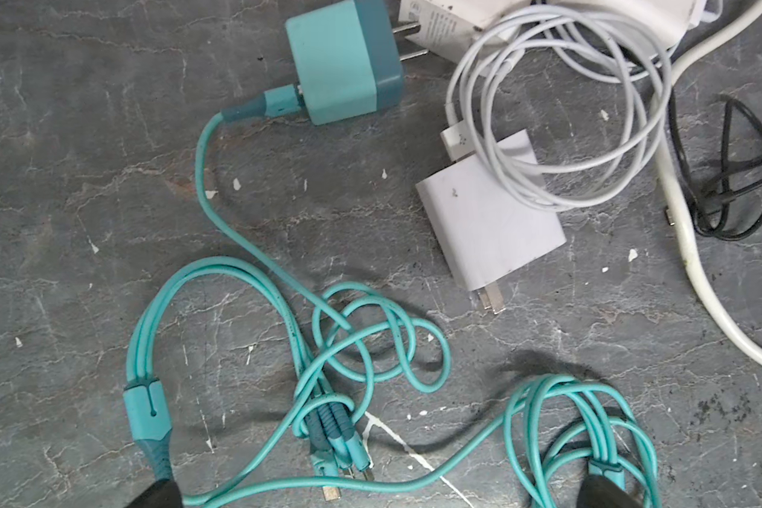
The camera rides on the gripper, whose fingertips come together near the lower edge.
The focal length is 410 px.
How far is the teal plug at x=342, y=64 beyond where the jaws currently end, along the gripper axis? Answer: 5.4 in
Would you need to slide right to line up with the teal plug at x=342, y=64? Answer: no
